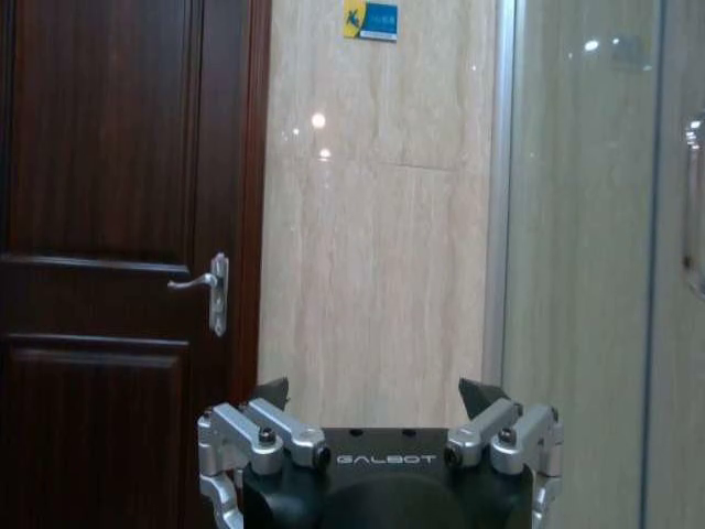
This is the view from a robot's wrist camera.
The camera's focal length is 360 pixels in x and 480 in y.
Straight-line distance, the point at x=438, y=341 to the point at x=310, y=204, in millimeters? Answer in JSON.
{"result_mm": 374}
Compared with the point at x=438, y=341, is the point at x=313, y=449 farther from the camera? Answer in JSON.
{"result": false}
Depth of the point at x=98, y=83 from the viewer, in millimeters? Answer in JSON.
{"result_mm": 853}
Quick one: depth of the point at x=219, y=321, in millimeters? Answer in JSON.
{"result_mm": 859}
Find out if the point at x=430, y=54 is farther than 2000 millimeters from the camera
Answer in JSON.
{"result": false}
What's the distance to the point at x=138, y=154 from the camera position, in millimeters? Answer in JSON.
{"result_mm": 860}
